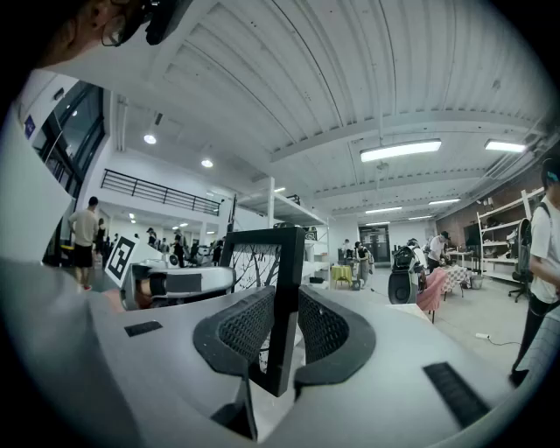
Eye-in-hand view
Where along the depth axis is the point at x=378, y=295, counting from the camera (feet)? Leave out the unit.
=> 9.4
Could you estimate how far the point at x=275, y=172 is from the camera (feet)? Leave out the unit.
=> 8.4
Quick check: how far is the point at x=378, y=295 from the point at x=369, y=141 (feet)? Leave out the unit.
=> 12.1
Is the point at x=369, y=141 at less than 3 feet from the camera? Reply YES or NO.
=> NO.
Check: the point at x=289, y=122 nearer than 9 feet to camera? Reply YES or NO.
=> YES.
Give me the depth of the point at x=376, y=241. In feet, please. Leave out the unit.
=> 20.5
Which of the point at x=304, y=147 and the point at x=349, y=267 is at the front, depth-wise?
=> point at x=304, y=147
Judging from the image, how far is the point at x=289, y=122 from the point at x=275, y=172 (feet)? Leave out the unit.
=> 3.5
